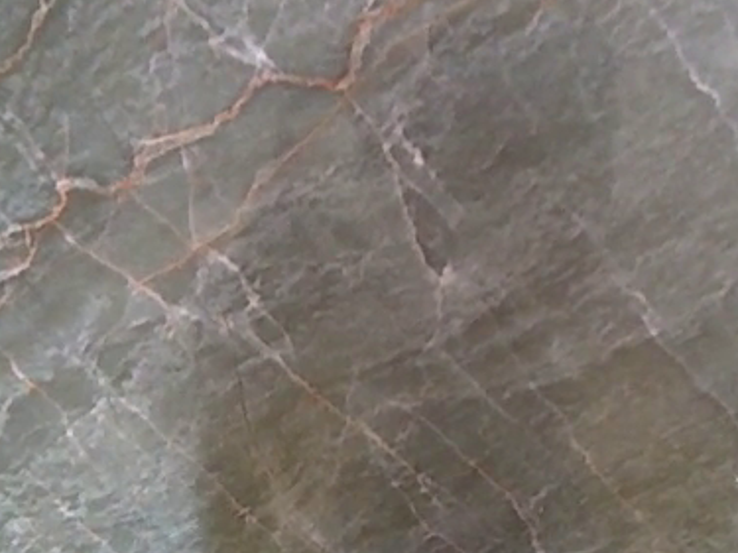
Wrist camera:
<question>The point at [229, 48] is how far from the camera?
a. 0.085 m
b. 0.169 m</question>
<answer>a.</answer>
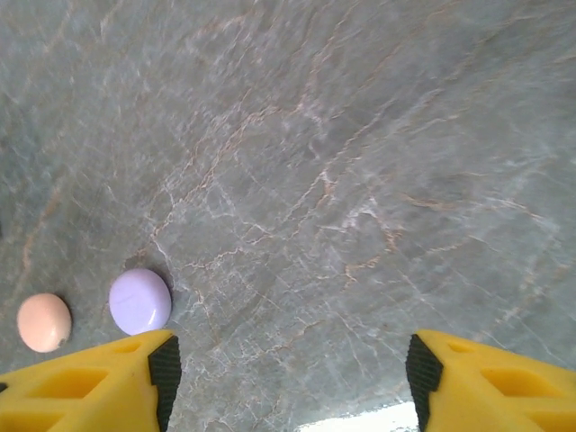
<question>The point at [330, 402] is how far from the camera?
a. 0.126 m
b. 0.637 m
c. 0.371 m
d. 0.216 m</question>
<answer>d.</answer>
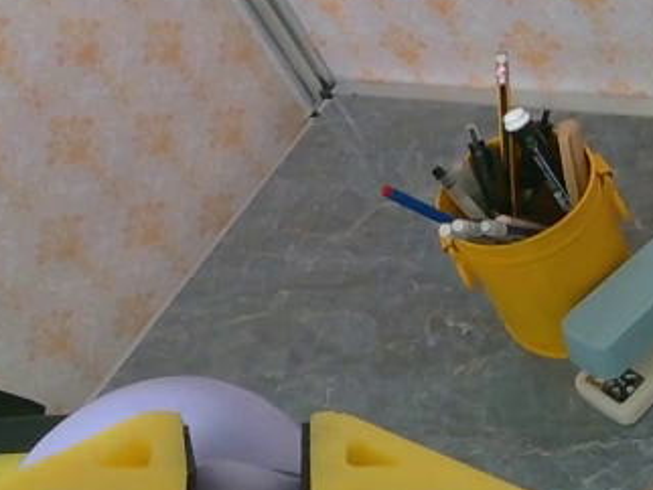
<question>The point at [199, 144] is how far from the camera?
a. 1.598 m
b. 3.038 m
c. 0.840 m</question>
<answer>c.</answer>
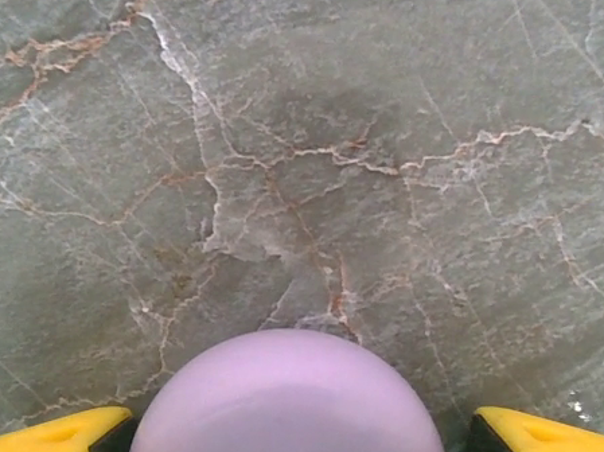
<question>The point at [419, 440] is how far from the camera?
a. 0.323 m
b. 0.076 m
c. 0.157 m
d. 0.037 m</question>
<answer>b.</answer>
